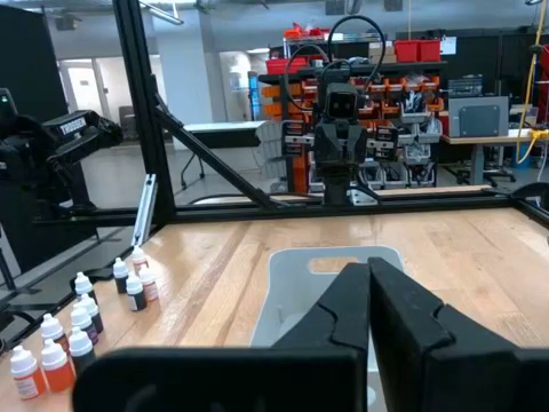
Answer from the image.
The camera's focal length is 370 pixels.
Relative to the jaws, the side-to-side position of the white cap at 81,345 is 24.5 centimeters left.
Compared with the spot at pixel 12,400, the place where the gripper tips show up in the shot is higher.
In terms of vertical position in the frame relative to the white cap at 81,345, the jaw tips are further up.
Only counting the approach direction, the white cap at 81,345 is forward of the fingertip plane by 18.4 centimeters.
